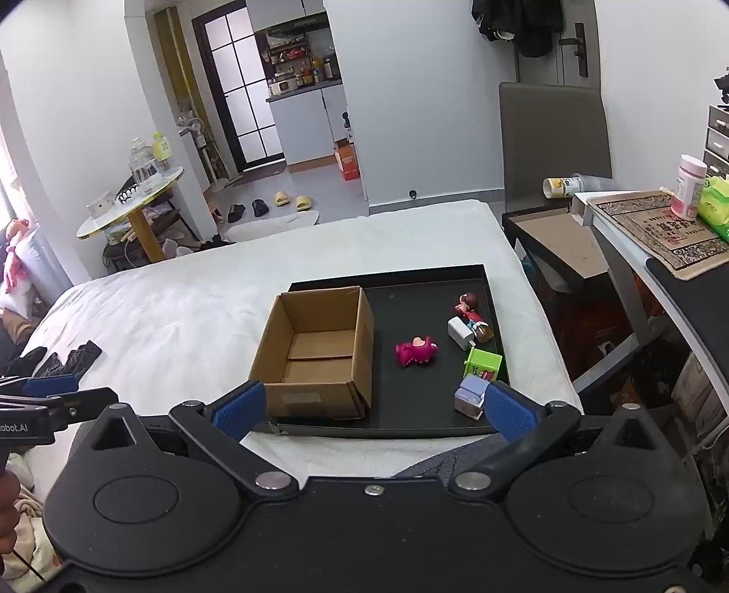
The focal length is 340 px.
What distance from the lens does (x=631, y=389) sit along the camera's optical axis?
0.610 m

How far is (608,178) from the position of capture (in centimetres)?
81.6

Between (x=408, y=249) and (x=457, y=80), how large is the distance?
45.40 inches

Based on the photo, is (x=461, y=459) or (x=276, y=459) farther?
(x=276, y=459)

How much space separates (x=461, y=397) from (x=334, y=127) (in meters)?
2.569

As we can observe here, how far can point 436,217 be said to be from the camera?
32.60 inches

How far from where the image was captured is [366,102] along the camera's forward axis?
1454 millimetres

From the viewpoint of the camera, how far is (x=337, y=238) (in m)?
0.847

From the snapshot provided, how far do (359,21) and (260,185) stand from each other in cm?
171.5

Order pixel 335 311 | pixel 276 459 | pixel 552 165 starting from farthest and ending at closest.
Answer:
1. pixel 552 165
2. pixel 335 311
3. pixel 276 459

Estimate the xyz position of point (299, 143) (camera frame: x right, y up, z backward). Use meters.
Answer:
(-0.620, 1.301, -2.541)

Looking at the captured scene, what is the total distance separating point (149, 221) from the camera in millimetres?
1463

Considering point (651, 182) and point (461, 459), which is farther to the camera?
point (651, 182)

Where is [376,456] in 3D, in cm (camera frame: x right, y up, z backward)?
(0.2, -19.6, -40.4)

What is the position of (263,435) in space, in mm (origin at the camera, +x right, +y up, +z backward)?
(-164, -196, -456)

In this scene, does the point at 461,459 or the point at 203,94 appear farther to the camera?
the point at 203,94

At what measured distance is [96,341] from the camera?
2.416ft

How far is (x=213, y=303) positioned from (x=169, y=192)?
1.231 metres

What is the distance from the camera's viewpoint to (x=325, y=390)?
399mm

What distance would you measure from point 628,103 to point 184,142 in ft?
9.924

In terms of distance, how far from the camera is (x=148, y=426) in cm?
7.2

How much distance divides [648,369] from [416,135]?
1.441m

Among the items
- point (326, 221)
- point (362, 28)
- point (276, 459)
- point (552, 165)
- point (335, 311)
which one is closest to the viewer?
point (276, 459)
